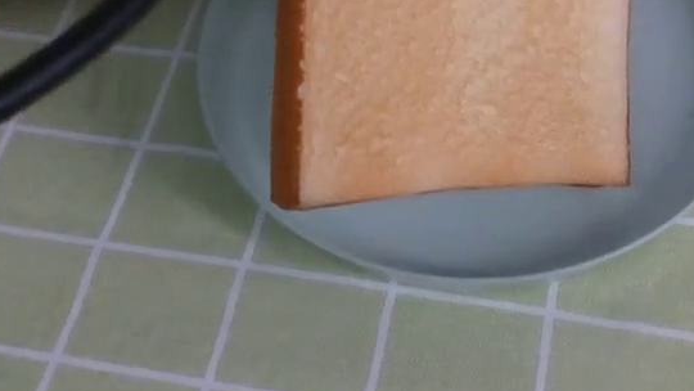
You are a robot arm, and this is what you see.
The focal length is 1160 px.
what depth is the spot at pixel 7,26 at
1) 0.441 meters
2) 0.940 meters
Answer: 1) 0.441 meters
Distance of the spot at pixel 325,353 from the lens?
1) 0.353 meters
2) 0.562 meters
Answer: 1) 0.353 meters
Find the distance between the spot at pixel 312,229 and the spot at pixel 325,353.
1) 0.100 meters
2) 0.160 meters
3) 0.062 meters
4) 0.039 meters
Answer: 4) 0.039 meters
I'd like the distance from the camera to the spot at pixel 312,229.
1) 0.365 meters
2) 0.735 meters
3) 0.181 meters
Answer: 1) 0.365 meters
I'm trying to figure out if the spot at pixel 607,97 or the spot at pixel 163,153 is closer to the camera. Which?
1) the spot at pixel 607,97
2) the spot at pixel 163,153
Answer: 1) the spot at pixel 607,97
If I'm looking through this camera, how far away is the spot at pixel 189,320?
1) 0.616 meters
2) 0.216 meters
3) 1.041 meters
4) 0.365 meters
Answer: 4) 0.365 meters
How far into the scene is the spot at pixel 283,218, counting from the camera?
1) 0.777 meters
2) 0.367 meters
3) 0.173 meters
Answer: 2) 0.367 meters
